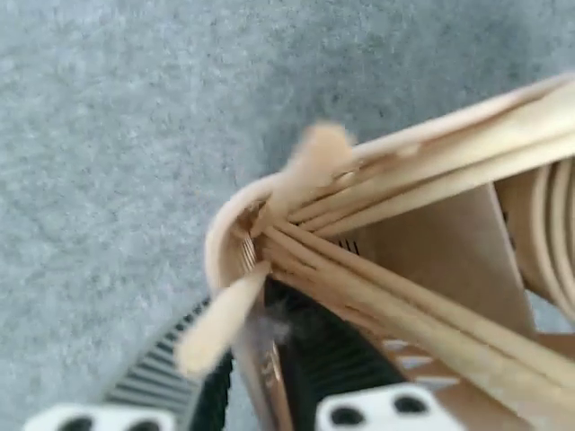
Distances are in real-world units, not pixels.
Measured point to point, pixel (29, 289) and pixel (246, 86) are 173 mm apart.
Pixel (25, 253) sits 235 mm from the camera.
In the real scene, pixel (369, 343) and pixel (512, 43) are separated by 178 mm, point to point.
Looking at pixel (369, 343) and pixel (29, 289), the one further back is pixel (29, 289).
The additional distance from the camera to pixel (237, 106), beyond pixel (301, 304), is 102 mm.
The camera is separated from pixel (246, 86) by 212 mm.
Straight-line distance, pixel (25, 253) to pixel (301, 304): 195 mm.
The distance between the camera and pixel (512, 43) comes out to 197 mm.
